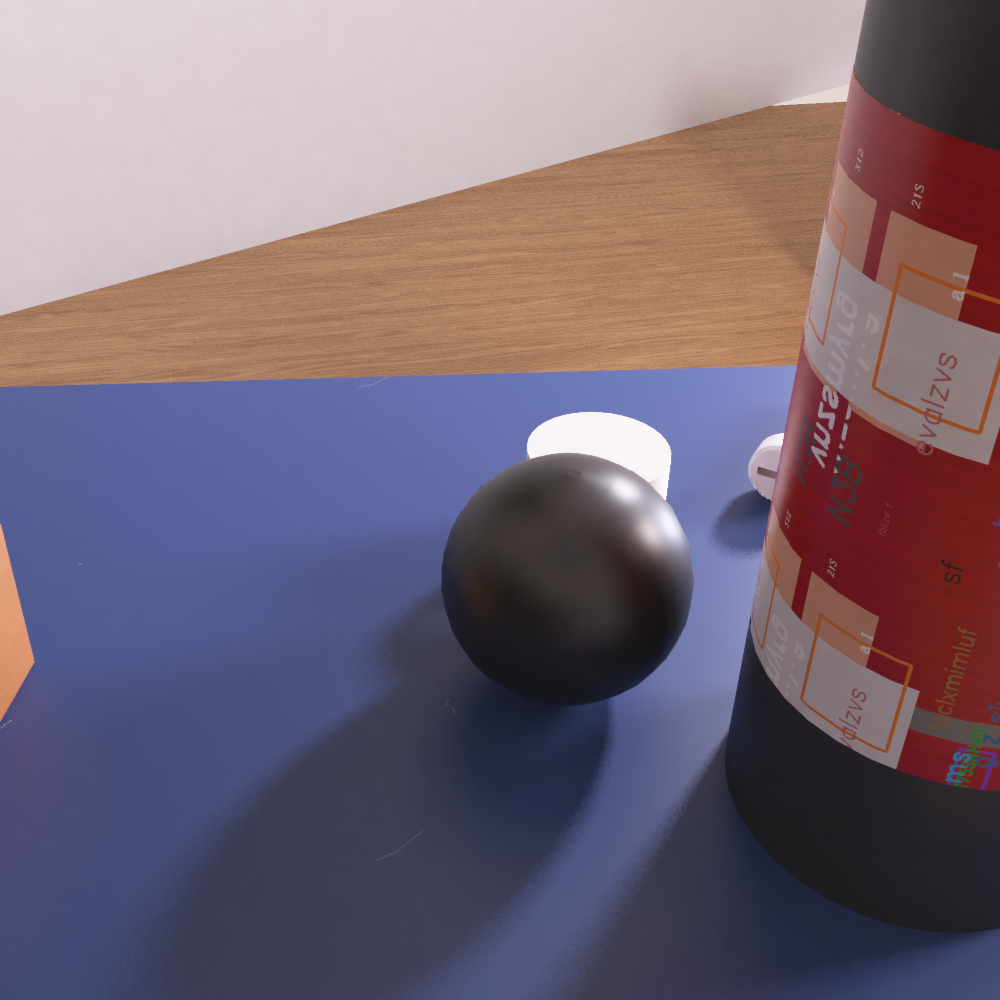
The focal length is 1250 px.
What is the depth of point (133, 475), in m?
0.36
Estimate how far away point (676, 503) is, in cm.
35.9
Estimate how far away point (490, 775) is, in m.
0.27
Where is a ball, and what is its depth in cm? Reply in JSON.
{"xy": [567, 579], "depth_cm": 25.5}
